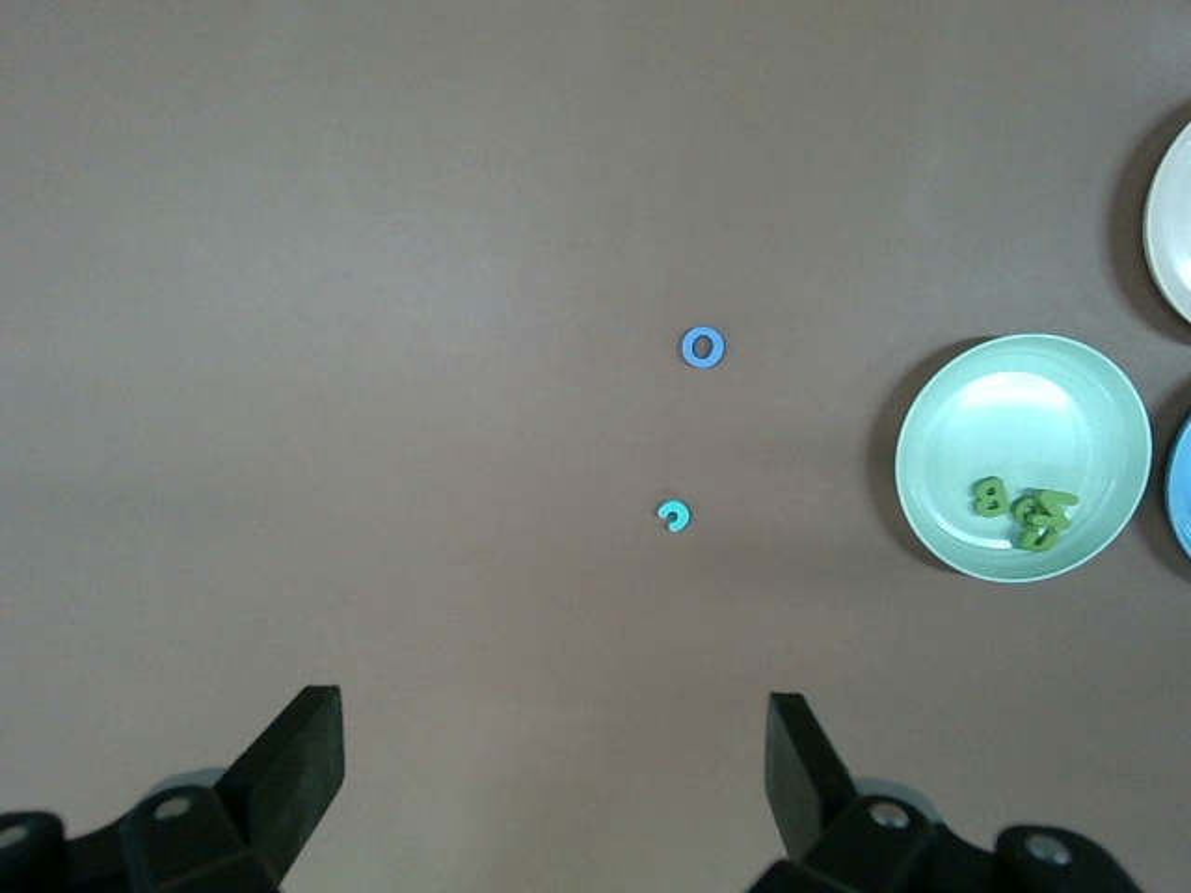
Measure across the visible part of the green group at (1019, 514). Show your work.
Actual size ≈ 7.9 cm
Opposite edges: (973, 504), (1070, 526)
Size in pixels = sqrt((1070 - 973)^2 + (526 - 504)^2) = 99 px
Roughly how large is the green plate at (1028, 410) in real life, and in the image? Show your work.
Actual size ≈ 19.8 cm
Opposite edges: (932, 549), (1116, 365)
Size in pixels = sqrt((1116 - 932)^2 + (549 - 365)^2) = 260 px
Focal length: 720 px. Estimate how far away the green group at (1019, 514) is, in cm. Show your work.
Distance = focal length * actual size / size in pixels = 720 * 7.9 / 99 = 57.5 cm
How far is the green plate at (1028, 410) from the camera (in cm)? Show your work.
Distance = focal length * actual size / size in pixels = 720 * 19.8 / 260 = 54.8 cm
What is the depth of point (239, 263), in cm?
58.1
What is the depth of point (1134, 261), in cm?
56.4
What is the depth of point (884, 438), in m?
0.589
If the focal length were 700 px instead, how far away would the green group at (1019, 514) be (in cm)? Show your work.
Distance = focal length * actual size / size in pixels = 700 * 7.9 / 99 = 55.9 cm
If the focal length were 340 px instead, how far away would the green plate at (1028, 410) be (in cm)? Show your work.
Distance = focal length * actual size / size in pixels = 340 * 19.8 / 260 = 25.9 cm
